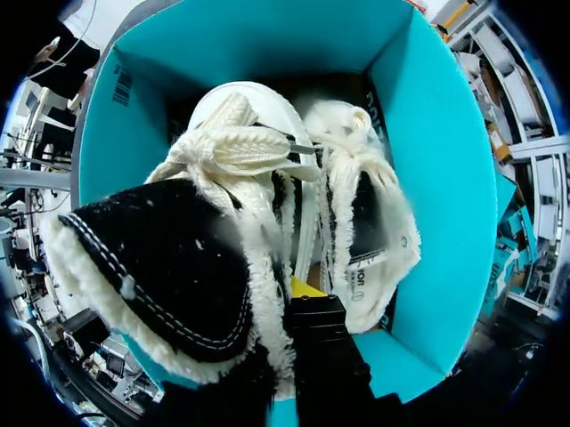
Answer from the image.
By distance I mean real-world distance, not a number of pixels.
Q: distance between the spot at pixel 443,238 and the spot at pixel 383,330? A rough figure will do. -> 178 millimetres.
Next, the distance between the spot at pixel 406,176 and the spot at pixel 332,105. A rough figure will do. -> 107 millimetres.
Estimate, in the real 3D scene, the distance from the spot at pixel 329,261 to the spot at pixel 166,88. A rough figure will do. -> 264 millimetres.
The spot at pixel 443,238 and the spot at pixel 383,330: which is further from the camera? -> The spot at pixel 383,330.
